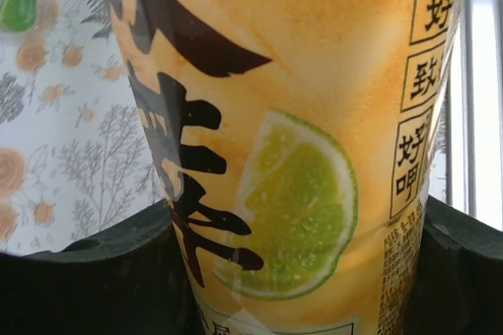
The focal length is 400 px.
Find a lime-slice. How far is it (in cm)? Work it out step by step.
Location: (296, 197)
Edge pixels: (237, 195), (353, 230)
Apparent size = √((353 - 237)² + (230 - 195)²) = 121 px
Physical size ≈ 2.1 cm
Depth = focal length · physical size / apparent size = 400 · 2.1 / 121 = 6.9 cm
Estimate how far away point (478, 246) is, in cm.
7.6
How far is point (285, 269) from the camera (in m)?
0.07
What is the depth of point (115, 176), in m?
0.34
